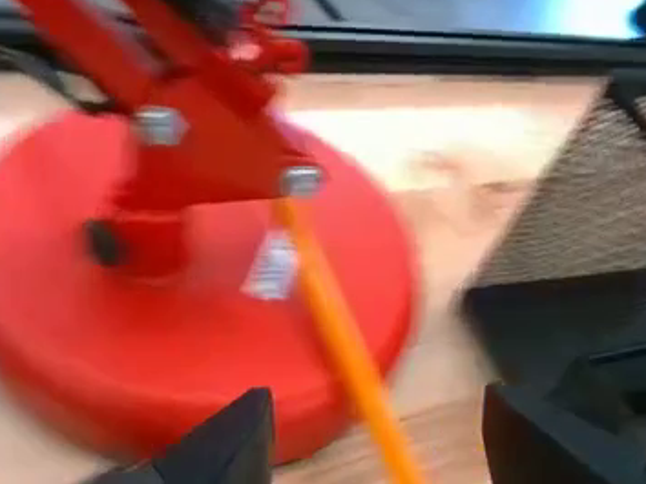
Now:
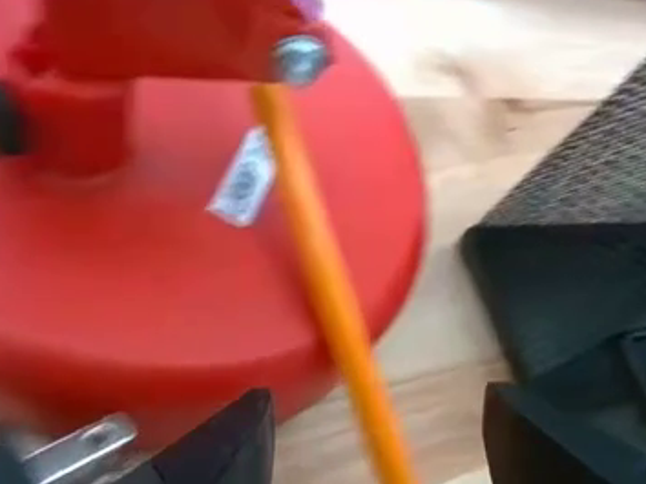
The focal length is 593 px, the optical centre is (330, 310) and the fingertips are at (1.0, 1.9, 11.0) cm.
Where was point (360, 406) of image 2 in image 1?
[375, 431]
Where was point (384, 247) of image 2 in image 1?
[384, 307]
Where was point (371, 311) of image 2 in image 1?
[377, 355]
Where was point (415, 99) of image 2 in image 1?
[409, 192]
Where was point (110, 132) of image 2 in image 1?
[174, 244]
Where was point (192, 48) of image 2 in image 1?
[224, 181]
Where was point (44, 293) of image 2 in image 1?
[136, 357]
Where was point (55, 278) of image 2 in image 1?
[143, 347]
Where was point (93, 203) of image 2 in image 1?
[168, 294]
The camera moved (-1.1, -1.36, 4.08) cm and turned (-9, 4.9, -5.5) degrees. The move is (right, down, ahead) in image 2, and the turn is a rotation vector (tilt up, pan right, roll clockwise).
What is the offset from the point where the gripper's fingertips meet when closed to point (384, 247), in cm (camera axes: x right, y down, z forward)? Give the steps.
Match in image 1: (384, 307)
Lens distortion: small
Without the rotation = (384, 307) rotated by (9, -4.9, 5.5) degrees = (338, 216)
Disparity in x = 338 - 384 = -46 px
Pixels from centre = 338 - 330 = 8 px
Depth = (focal length * move right - pixels from centre * move ahead) / disparity = (593 * (-1.1) - 8 * 4.08) / (-46) = (-652.3 - 32.64) / (-46) = -684.94 / (-46) = 14.9 cm
Right of the camera = (x - centre x) * depth / focal length = (384 - 330) * 14.9 / 593 = 1.4 cm
Down from the camera = (y - centre y) * depth / focal length = (247 - 310) * 14.9 / 593 = -1.6 cm
Offset = (right, down, depth) - fingertips = (1.4, -1.6, 14.9) - (1.0, 1.9, 11.0) = (0.4, -3.5, 3.9) cm
Would the fingertips close on that exact spot? no
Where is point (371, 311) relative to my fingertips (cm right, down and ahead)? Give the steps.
Match in image 1: (377, 355)
Lens distortion: small
Without the rotation = (377, 355) rotated by (9, -4.9, 5.5) degrees = (326, 264)
Disparity in y = 264 - 311 = -47 px
Pixels from centre = 264 - 310 = -46 px
Depth = (focal length * move down - pixels from centre * move ahead) / disparity = (593 * (-1.36) - (-46) * 4.08) / (-47) = (-806.48 - (-187.68)) / (-47) = -618.8 / (-47) = 13.2 cm
Right of the camera = (x - centre x) * depth / focal length = (371 - 330) * 13.2 / 593 = 0.9 cm
Down from the camera = (y - centre y) * depth / focal length = (311 - 310) * 13.2 / 593 = 0.0 cm
Offset = (right, down, depth) - fingertips = (0.9, 0.0, 13.2) - (1.0, 1.9, 11.0) = (-0.1, -1.9, 2.2) cm
Would the fingertips close on that exact spot? no
